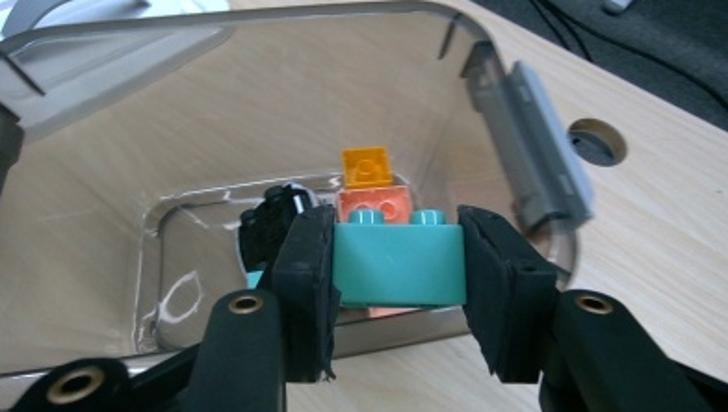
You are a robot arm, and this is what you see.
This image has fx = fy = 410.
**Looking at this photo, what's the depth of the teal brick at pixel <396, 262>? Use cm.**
~9.5 centimeters

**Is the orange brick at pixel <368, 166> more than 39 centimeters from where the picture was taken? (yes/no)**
no

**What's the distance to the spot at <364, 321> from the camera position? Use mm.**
~129 millimeters

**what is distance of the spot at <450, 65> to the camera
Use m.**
~0.215 meters

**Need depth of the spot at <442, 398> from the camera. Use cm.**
~23.9 centimeters

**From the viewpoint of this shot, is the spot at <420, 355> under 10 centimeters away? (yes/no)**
no

